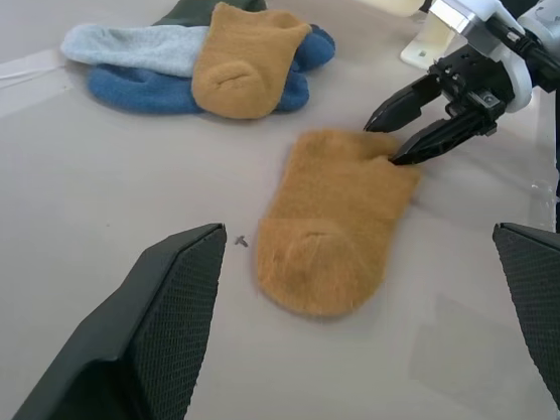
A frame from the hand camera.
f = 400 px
After img = np.fliplr(img), which side of the light grey sock at pixel <166, 50> is the soft mustard-yellow sock at pixel <340, 199> on, left or right? -> left
If we want the soft mustard-yellow sock at pixel <340, 199> and the blue sock at pixel <139, 91> less likely to touch, which way should the soft mustard-yellow sock at pixel <340, 199> be nudged sideways in the picture, right or left? -> right
Would you be wrong to say the light grey sock at pixel <166, 50> is in neither the centre nor the right of the picture? -> no
